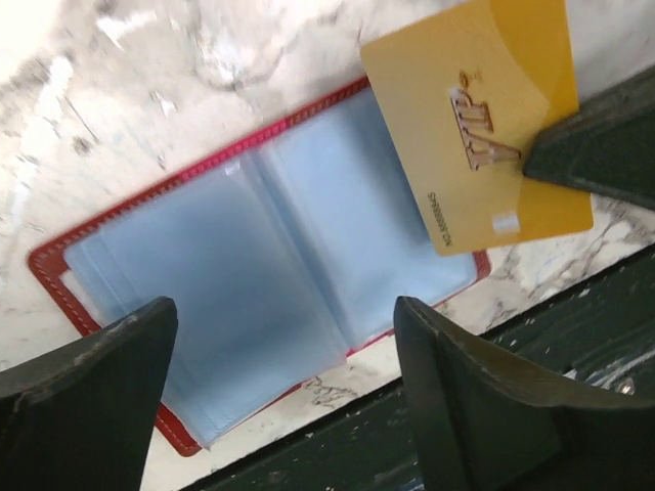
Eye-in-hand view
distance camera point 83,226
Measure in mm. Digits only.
149
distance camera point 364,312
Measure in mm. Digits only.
188
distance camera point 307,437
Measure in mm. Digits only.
207
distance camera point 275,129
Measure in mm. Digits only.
161
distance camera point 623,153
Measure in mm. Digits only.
129
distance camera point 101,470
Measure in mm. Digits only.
88
